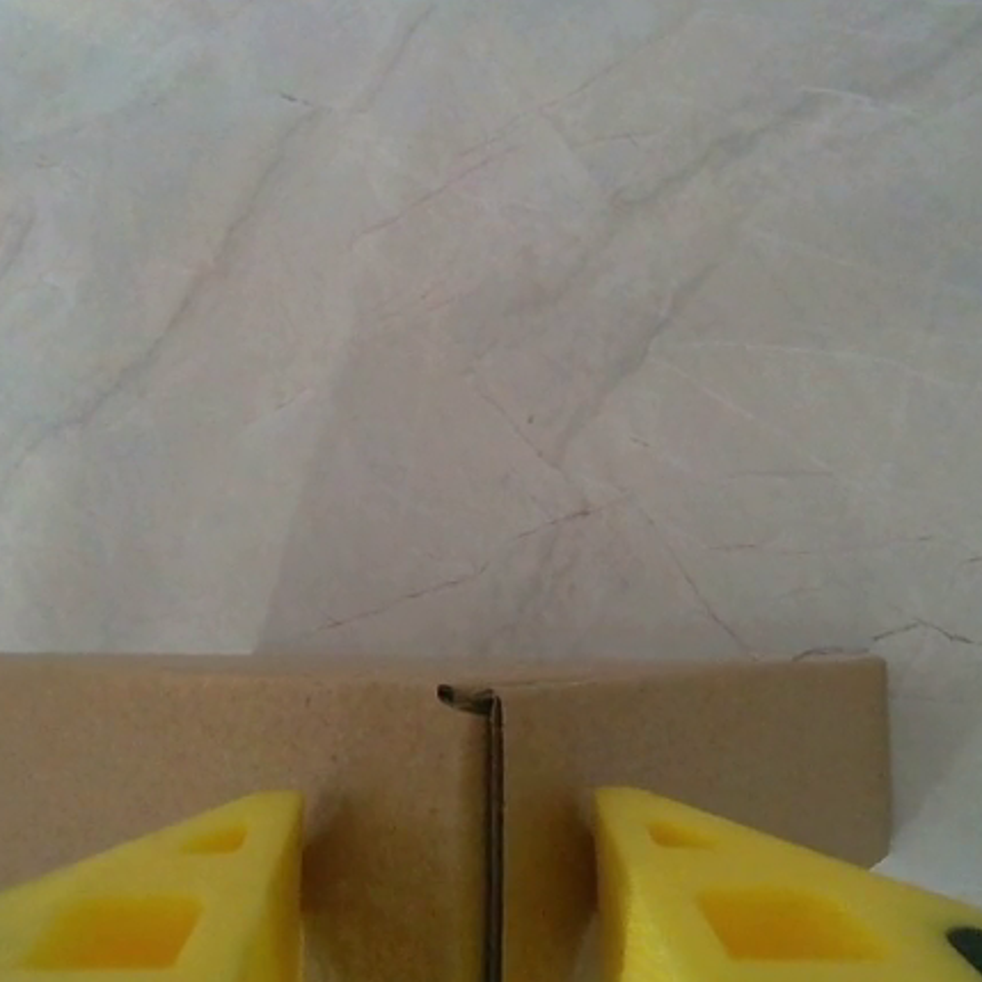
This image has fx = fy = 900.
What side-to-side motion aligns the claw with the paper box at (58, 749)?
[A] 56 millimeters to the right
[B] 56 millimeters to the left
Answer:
[B] 56 millimeters to the left
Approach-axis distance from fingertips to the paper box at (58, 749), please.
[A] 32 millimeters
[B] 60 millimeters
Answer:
[A] 32 millimeters
